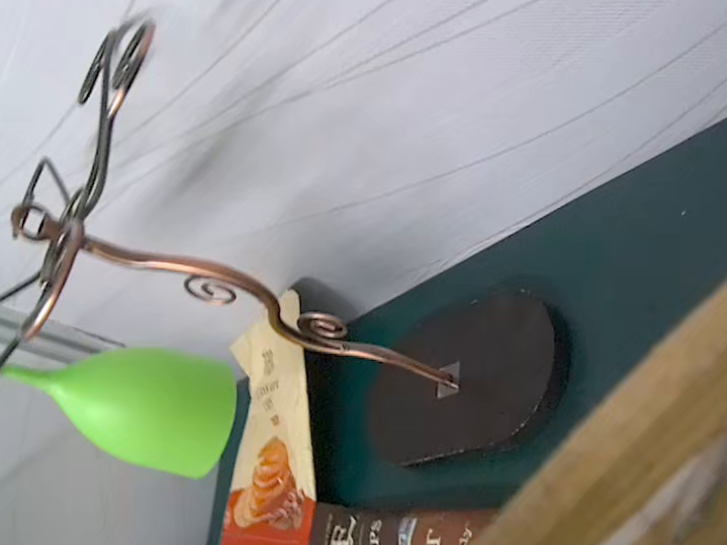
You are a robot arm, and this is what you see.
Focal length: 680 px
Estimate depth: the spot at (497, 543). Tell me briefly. Somewhere near 0.076 m.
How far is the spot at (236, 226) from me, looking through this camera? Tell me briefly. Maybe 0.620 m.
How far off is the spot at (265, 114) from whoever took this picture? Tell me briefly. About 0.502 m from the camera.
